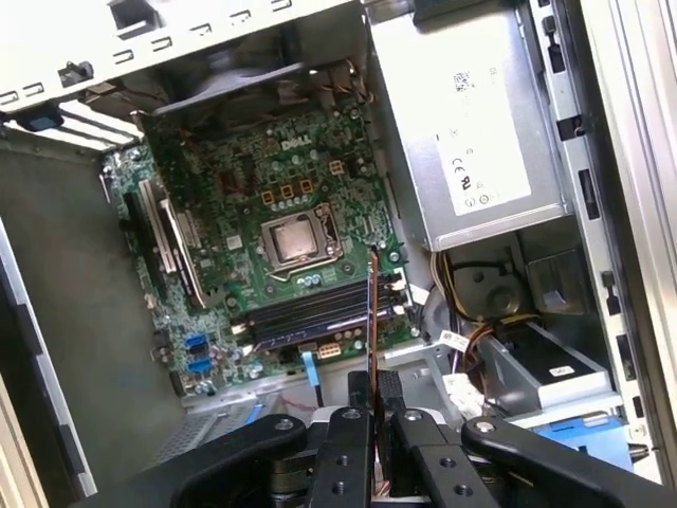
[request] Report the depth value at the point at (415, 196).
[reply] Roughly 23.8 cm from the viewpoint.
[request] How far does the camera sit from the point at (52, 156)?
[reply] About 33.0 cm.
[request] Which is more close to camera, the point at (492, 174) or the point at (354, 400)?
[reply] The point at (354, 400) is closer to the camera.
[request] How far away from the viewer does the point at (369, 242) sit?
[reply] Depth: 38.0 cm.
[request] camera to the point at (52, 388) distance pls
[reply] The point at (52, 388) sits about 24.7 cm away.
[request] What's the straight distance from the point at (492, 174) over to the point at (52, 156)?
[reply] The distance is about 33.1 cm.
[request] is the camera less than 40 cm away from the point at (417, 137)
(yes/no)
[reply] Yes
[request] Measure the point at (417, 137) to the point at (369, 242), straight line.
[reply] About 16.0 cm, straight-line.
